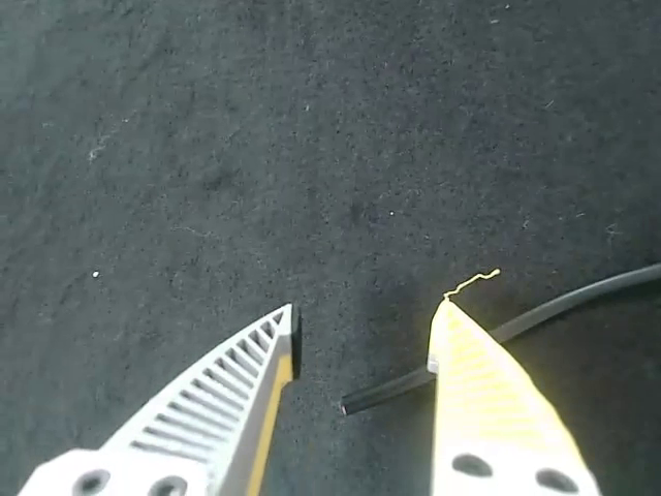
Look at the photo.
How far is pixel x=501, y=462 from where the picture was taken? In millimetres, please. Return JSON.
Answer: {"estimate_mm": 74}
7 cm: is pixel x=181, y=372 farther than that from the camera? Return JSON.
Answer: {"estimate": true}
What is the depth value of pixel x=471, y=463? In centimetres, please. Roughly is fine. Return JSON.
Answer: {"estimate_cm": 8}
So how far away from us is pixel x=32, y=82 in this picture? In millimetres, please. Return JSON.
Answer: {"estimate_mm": 216}
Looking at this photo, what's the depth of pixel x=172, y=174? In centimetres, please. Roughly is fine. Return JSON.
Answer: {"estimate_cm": 19}
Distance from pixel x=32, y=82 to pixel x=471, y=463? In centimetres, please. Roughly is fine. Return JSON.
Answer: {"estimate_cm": 24}
